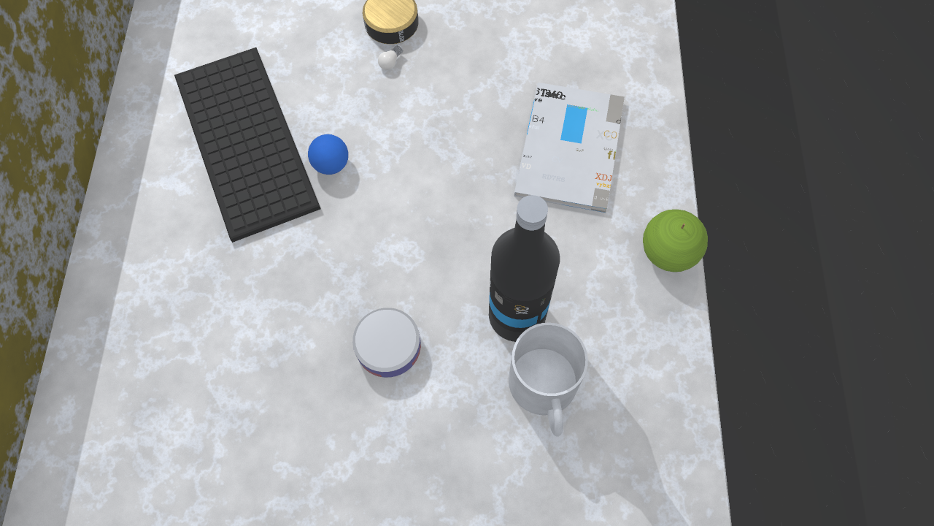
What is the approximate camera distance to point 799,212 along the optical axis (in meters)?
1.771

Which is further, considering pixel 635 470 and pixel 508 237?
pixel 635 470

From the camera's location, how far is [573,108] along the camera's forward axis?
1.135 metres

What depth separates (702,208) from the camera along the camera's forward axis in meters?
1.778

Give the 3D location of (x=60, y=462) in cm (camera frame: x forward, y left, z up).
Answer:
(94.9, 50.1, -24.6)

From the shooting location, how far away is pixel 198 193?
1.099m

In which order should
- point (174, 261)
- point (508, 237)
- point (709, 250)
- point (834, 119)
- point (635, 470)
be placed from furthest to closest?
point (834, 119)
point (709, 250)
point (174, 261)
point (635, 470)
point (508, 237)

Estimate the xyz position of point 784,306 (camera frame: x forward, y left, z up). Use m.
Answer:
(1.680, -0.694, -0.095)

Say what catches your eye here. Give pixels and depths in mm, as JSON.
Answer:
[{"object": "can", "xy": [387, 342], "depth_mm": 970}, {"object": "book", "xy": [570, 147], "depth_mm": 1108}]

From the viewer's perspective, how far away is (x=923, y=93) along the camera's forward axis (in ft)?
6.227

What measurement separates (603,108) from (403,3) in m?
0.350

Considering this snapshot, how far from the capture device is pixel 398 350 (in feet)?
3.168

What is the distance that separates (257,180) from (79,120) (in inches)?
10.28

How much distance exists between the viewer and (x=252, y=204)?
1.071 m

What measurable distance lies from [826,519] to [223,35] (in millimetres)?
1413

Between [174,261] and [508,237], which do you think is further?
[174,261]

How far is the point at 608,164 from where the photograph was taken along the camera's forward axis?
1096 mm

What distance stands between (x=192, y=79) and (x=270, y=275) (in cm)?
34.5
